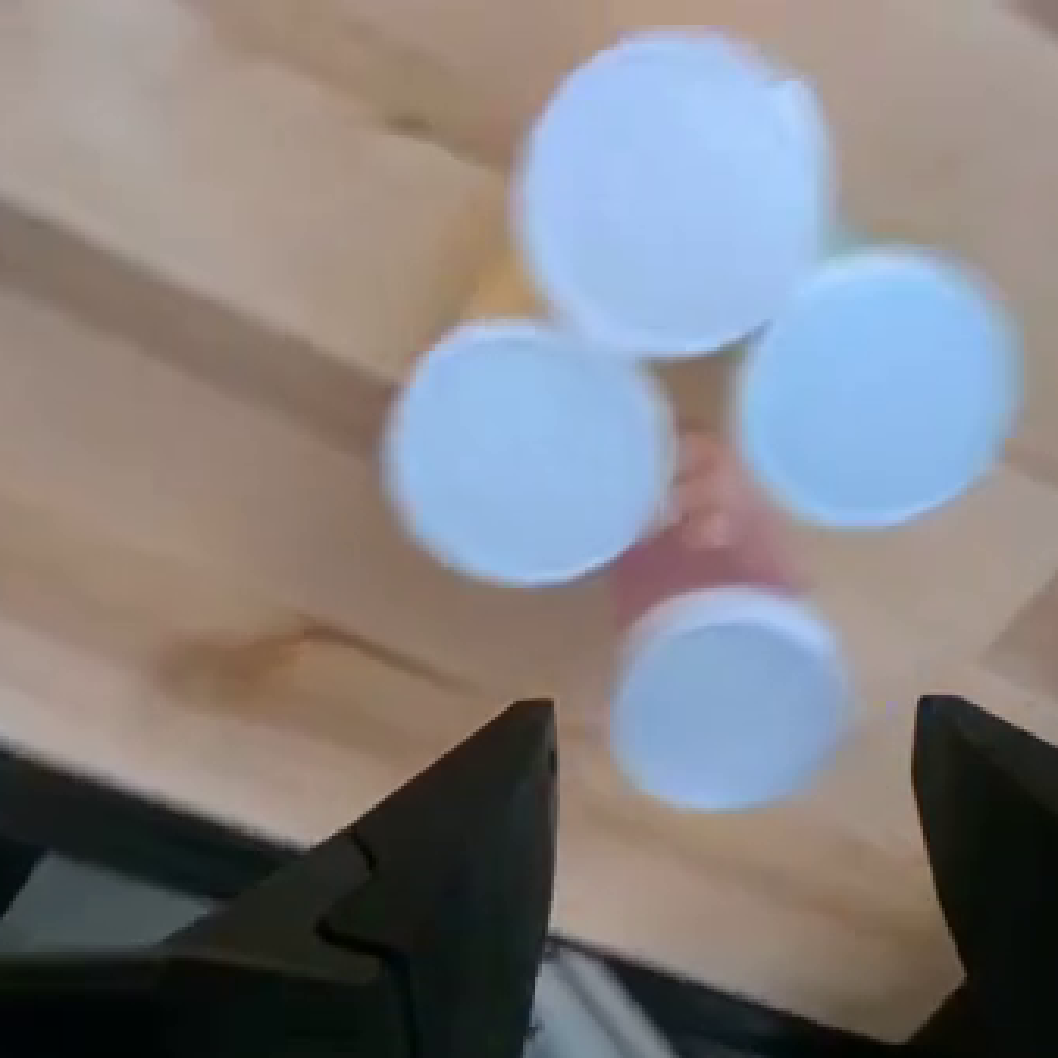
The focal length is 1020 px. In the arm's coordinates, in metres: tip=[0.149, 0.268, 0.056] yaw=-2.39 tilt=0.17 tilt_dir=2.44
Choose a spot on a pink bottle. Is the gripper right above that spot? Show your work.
Pink bottle: pixel (730, 718)
Going straight down, the gripper lands at: (751, 711)
Error right in the picture ≈ -0.003 m
Error up in the picture ≈ -0.002 m
Picture right, in the arm's axes = (cos(yaw), sin(yaw)) = (cos(-2.39), sin(-2.39)) = (-0.731, -0.683)
Picture up, in the arm's axes = (-sin(yaw), cos(yaw)) = (0.683, -0.731)
Move = error right × picture right + error up × picture up = -0.003 × (-0.731, -0.683) + (-0.002) × (0.683, -0.731) = (0.001, 0.004) m
New position = tip + move = (0.149, 0.268) + (0.001, 0.004) = (0.150, 0.272) m
Length of the move = √(0.001² + 0.004²) = 0.004 m
Lined up (within 0.02 m)? 0.004 < 0.02, so yes
